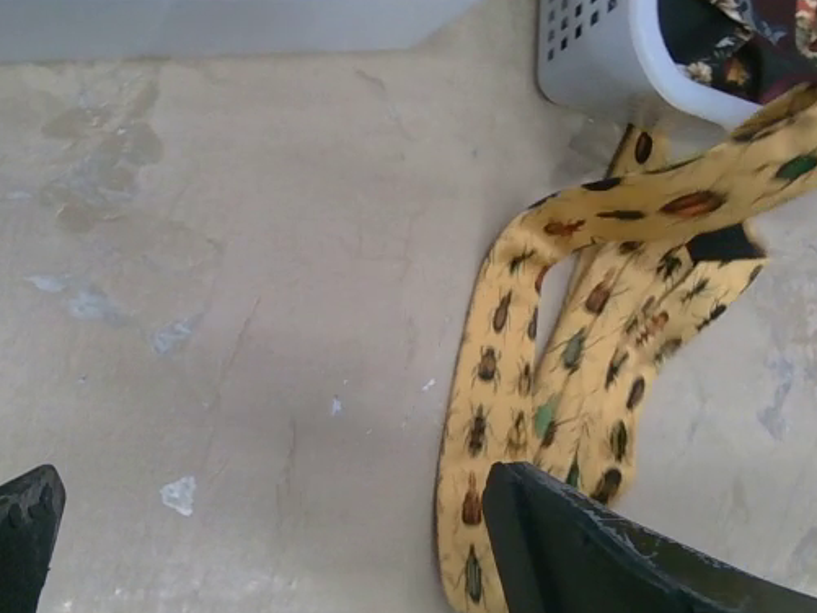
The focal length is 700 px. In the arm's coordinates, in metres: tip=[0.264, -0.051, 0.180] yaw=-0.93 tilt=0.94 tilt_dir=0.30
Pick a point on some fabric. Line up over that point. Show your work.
Fabric: pixel (671, 260)
Where the gripper would land: (137, 431)
Offset right in the image: about 0.290 m
Offset up in the image: about 0.094 m
Image right, in the arm's axes = (cos(yaw), sin(yaw)) = (cos(-0.93), sin(-0.93)) = (0.598, -0.802)
Image up, in the arm's axes = (-sin(yaw), cos(yaw)) = (0.802, 0.598)
Move = offset right * image right + offset up * image up = 0.290 * (0.598, -0.802) + 0.094 * (0.802, 0.598) = (0.249, -0.176) m
New position = tip + move = (0.264, -0.051) + (0.249, -0.176) = (0.513, -0.227) m
Distance to move = sqrt(0.249^2 + (-0.176)^2) = 0.305 m
Lined up already (within 0.02 m)? 0.305 >= 0.02, so no
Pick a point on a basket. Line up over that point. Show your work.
Basket: pixel (609, 72)
Where the gripper would land: (137, 431)
Offset right in the image: about 0.201 m
Offset up in the image: about 0.169 m
Image right, in the arm's axes = (cos(yaw), sin(yaw)) = (cos(-0.93), sin(-0.93)) = (0.598, -0.802)
Image up, in the arm's axes = (-sin(yaw), cos(yaw)) = (0.802, 0.598)
Move = offset right * image right + offset up * image up = 0.201 * (0.598, -0.802) + 0.169 * (0.802, 0.598) = (0.256, -0.060) m
New position = tip + move = (0.264, -0.051) + (0.256, -0.060) = (0.520, -0.111) m
Distance to move = sqrt(0.256^2 + (-0.060)^2) = 0.263 m
Lined up already (within 0.02 m)? 0.263 >= 0.02, so no
